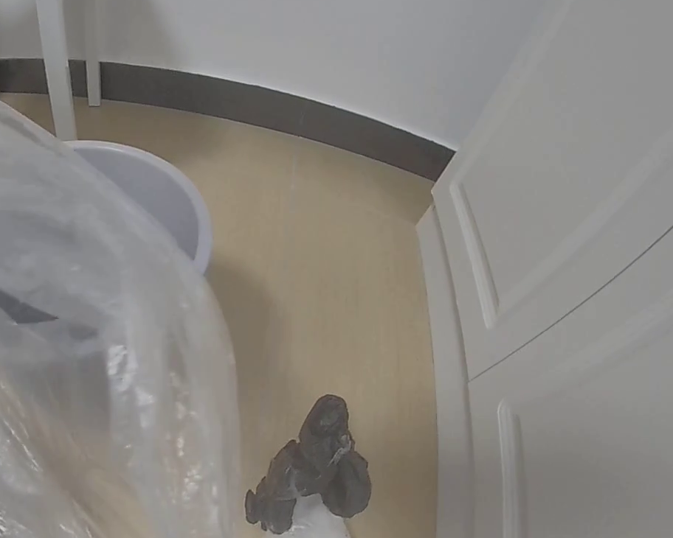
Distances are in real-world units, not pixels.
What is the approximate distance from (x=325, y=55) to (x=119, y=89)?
17.75 inches

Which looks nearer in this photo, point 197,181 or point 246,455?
point 246,455

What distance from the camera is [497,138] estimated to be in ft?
1.98

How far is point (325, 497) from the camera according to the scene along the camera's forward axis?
0.29 meters

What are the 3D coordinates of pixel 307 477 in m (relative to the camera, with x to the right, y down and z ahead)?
(-0.016, 0.179, 0.307)

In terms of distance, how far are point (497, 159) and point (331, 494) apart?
0.52 metres

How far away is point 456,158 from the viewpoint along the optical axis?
706 mm

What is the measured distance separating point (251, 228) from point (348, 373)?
28.6 cm

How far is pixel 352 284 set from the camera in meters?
0.65

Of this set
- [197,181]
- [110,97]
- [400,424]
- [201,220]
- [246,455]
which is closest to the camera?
[201,220]

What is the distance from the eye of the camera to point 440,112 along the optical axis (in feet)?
2.86

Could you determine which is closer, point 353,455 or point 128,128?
point 353,455

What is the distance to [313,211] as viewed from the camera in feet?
2.42

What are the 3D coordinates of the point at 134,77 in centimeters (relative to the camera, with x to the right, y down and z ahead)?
(-40.1, -45.1, 75.3)

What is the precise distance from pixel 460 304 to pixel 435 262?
0.15 metres

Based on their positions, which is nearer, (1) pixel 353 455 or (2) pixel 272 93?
(1) pixel 353 455

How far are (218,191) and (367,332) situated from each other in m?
0.35

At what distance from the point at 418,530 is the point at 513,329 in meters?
0.27

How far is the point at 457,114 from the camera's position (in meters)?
0.88

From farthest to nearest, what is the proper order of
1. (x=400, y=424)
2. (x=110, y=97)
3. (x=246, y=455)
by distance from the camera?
(x=110, y=97)
(x=400, y=424)
(x=246, y=455)

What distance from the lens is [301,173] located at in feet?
2.64

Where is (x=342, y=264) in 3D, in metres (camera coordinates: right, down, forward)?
(0.011, -0.007, 0.671)

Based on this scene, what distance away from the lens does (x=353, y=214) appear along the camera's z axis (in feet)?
2.55
